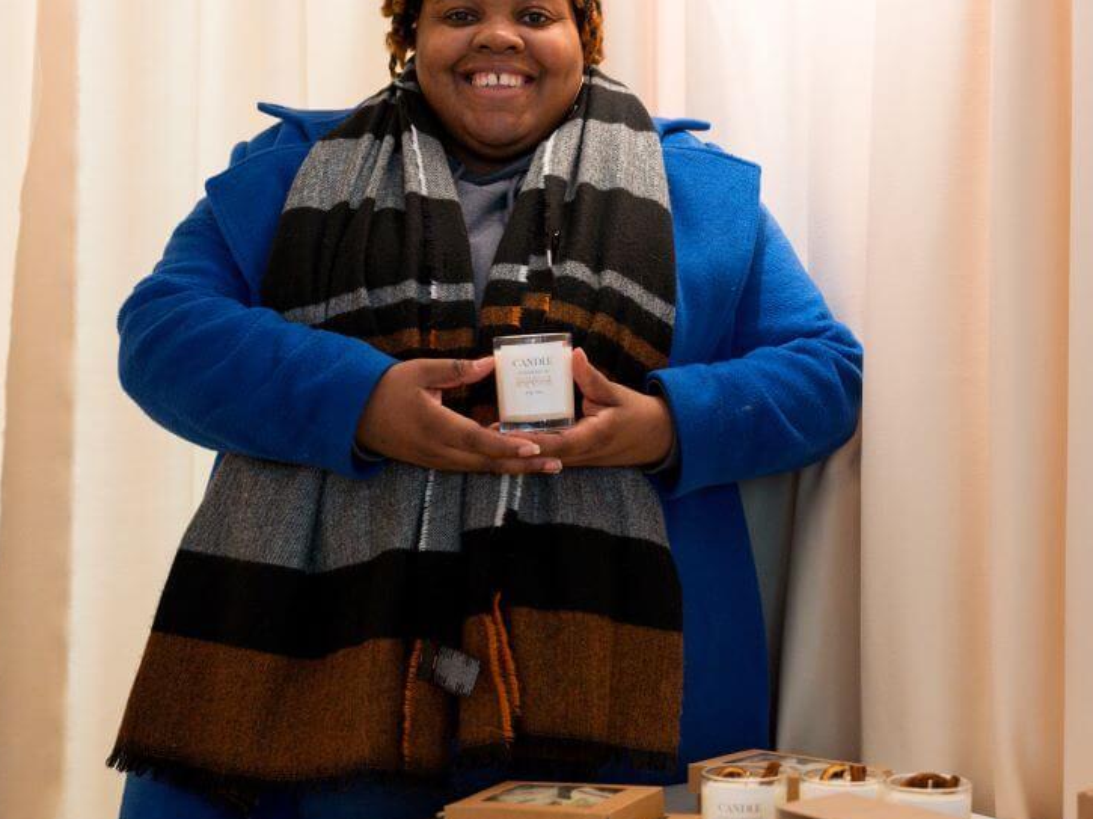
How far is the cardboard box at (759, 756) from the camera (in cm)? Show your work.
Endpoints: (687, 770), (829, 763)
Physical size ≈ 12.9 cm
Apparent size = √((829 − 687)² + (770 − 763)²) = 142 px
Focal length ≈ 1560 px
Distance from the camera = focal length × physical size ÷ apparent size = 1560 × 12.9 ÷ 142 = 141.7 cm
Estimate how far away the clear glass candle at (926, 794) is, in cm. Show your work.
Endpoints: (881, 783), (972, 804)
Physical size ≈ 7.4 cm
Apparent size = √((972 − 881)² + (804 − 783)²) = 93 px
Distance from the camera = focal length × physical size ÷ apparent size = 1560 × 7.4 ÷ 93 = 124.1 cm
